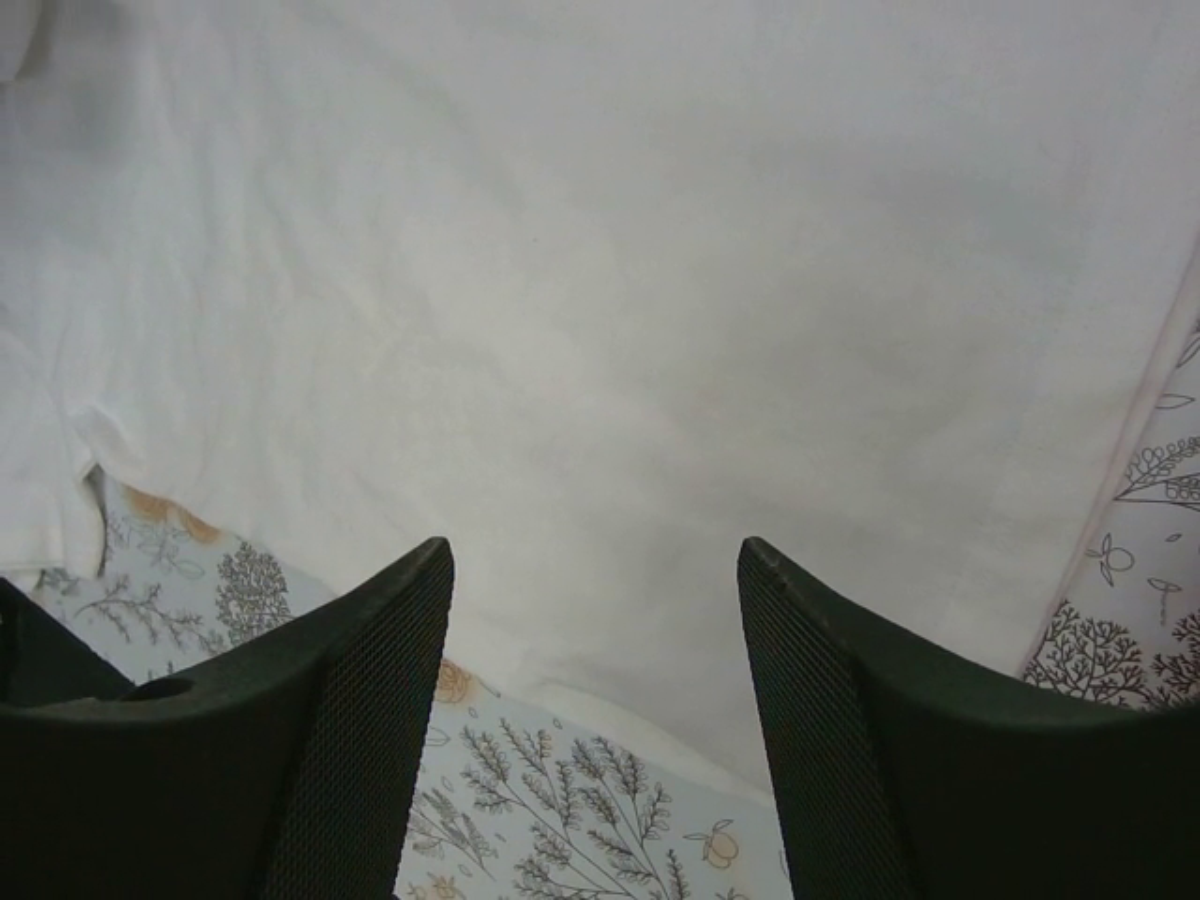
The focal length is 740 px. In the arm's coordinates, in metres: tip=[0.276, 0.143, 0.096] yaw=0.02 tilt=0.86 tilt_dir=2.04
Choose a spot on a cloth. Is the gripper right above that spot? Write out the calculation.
Cloth: at (589, 291)
Going straight down, the gripper lands at: (722, 491)
Offset right in the image ≈ -0.044 m
Offset up in the image ≈ 0.061 m
Image right, in the arm's axes = (cos(yaw), sin(yaw)) = (cos(0.02), sin(0.02)) = (1.000, 0.020)
Image up, in the arm's axes = (-sin(yaw), cos(yaw)) = (-0.020, 1.000)
Move = offset right × image right + offset up × image up = -0.044 × (1.000, 0.020) + 0.061 × (-0.020, 1.000) = (-0.045, 0.060) m
New position = tip + move = (0.276, 0.143) + (-0.045, 0.060) = (0.231, 0.203) m
Distance to move = √((-0.045)² + 0.060²) = 0.075 m
Lined up (within 0.02 m)? 0.075 ≥ 0.02, so no
